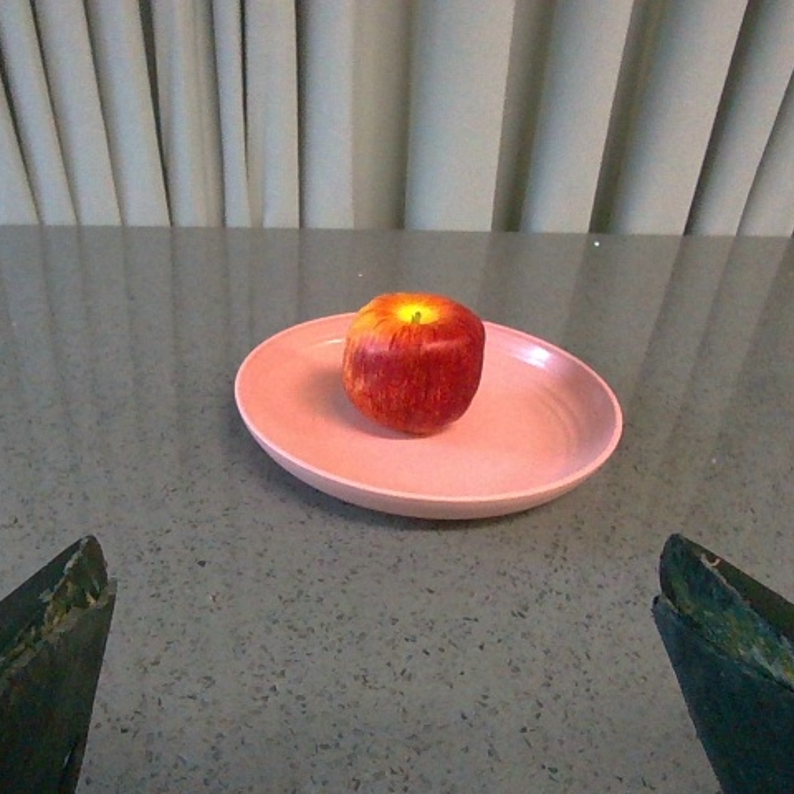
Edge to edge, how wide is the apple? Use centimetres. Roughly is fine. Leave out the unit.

7

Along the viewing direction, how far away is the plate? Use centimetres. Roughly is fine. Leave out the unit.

35

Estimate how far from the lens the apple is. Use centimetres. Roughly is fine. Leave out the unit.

31

